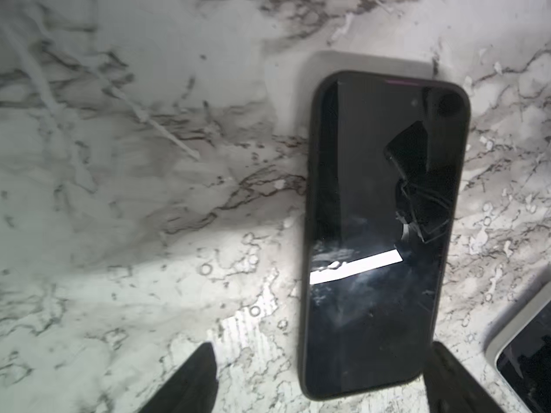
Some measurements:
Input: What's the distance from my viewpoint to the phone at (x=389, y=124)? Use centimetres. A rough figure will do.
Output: 13 centimetres
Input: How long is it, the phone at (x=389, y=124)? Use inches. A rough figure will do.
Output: 6 inches
